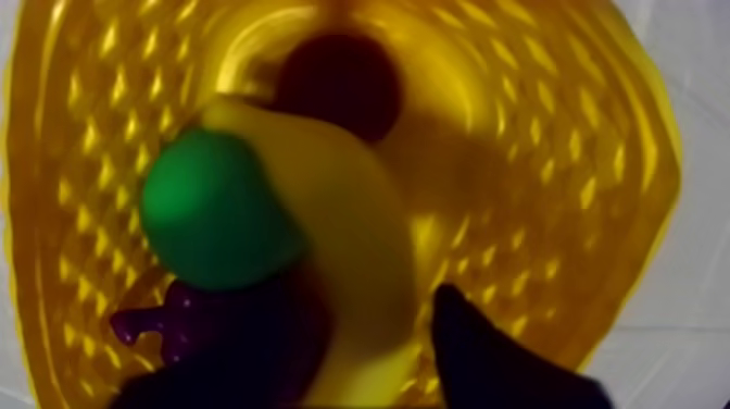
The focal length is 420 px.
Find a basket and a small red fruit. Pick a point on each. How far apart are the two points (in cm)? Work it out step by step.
Basket: at (564, 163), depth ≈ 14.6 cm
Small red fruit: at (342, 81), depth ≈ 15.8 cm
Gap in the image plane ≈ 8.9 cm
Depth gap = 15.8 - 14.6 = 1.2 cm
Distance = sqrt(gap in the image plane^2 + depth gap^2) = sqrt(8.9^2 + 1.2^2) = 9.0 cm
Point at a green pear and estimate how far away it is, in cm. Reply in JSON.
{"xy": [212, 212], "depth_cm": 12.2}
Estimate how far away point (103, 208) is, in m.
0.117
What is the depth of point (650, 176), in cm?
11.1
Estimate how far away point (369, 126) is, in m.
0.168
